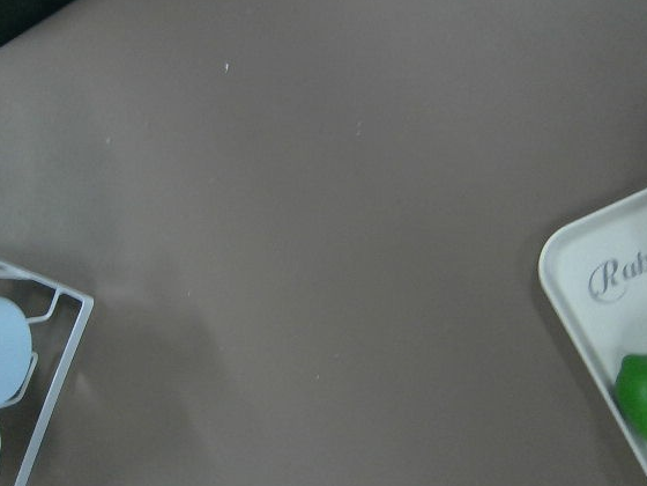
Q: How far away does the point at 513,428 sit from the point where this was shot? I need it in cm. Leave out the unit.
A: 38.3
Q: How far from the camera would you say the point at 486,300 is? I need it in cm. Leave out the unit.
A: 39.4
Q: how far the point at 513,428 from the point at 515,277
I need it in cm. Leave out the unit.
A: 10.7
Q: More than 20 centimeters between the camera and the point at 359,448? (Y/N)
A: Y
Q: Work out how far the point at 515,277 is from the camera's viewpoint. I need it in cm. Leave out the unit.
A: 39.3
